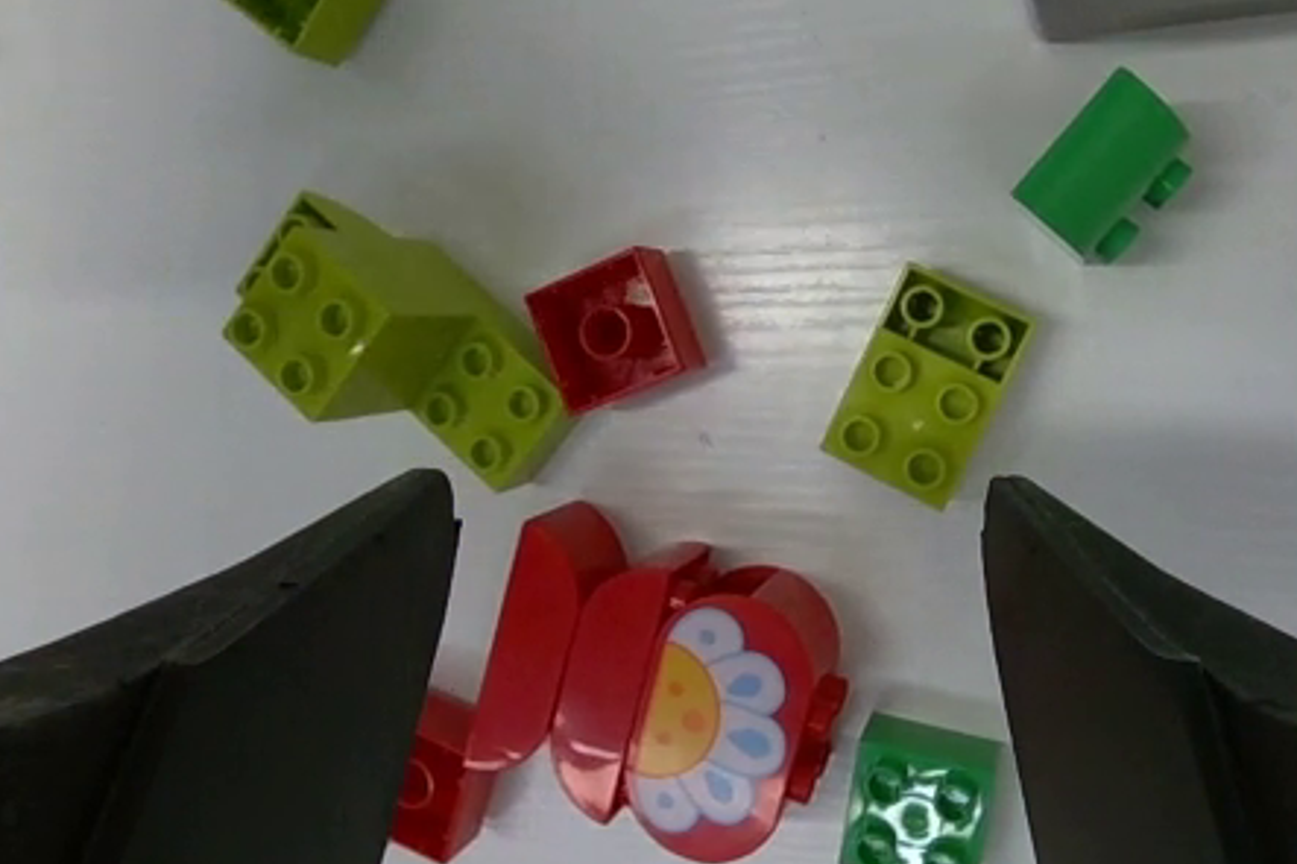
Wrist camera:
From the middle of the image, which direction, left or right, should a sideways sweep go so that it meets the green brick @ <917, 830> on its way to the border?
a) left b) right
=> b
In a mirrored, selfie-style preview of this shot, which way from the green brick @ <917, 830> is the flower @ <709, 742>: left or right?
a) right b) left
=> a
